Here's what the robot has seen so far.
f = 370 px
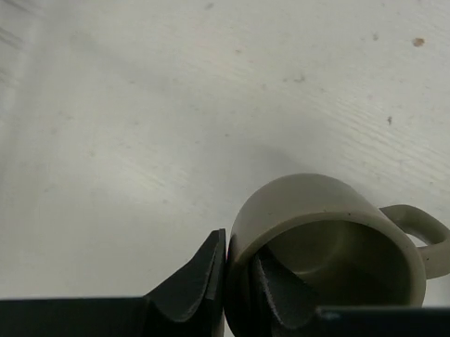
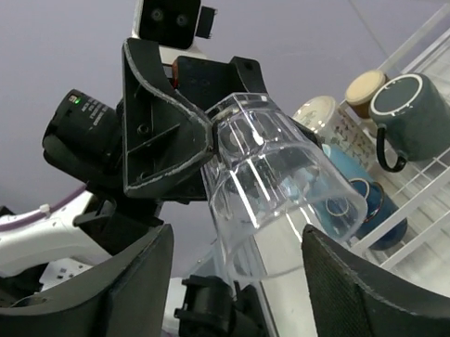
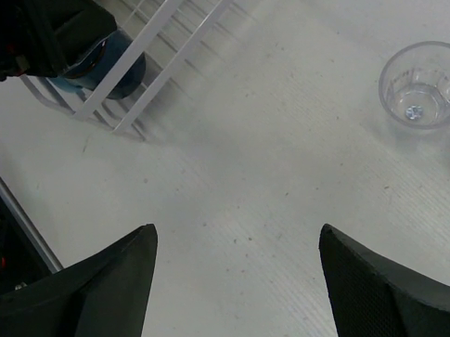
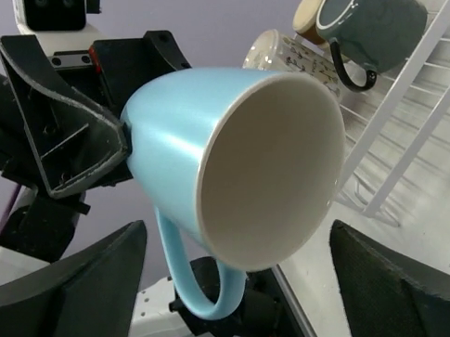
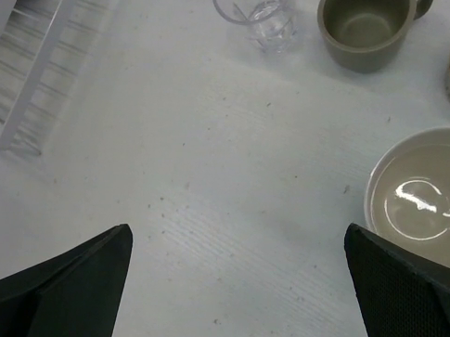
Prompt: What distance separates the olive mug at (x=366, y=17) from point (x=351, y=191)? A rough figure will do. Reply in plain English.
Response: Somewhere around 145 millimeters.

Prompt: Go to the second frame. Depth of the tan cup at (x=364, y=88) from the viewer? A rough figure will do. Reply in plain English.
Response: Looks like 533 millimeters.

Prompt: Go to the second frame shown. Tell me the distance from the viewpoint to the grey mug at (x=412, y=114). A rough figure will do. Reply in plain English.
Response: About 438 millimeters.

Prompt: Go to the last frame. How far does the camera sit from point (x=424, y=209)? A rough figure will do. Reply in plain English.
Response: Close to 269 millimeters.

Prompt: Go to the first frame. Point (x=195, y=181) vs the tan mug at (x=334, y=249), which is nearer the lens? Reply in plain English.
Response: It's the tan mug at (x=334, y=249).

